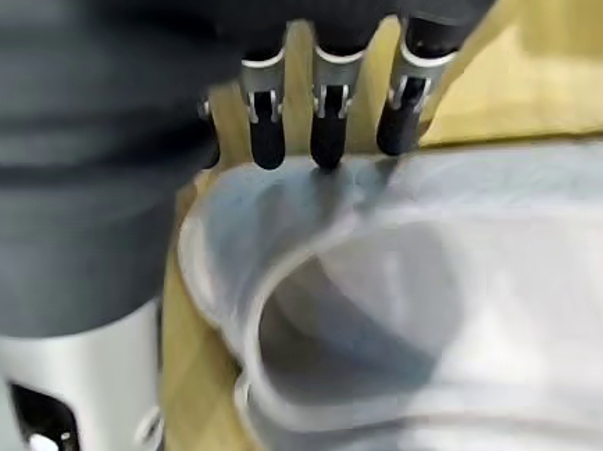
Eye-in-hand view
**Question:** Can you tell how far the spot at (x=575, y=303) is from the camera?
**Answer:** ~156 mm

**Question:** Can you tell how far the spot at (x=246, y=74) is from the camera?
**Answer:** ~136 mm

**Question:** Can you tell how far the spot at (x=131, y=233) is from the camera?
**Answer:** ~55 mm

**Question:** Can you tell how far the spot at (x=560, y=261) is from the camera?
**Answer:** ~153 mm

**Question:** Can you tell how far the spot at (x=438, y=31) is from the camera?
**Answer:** ~112 mm

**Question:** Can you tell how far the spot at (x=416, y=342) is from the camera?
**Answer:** ~167 mm

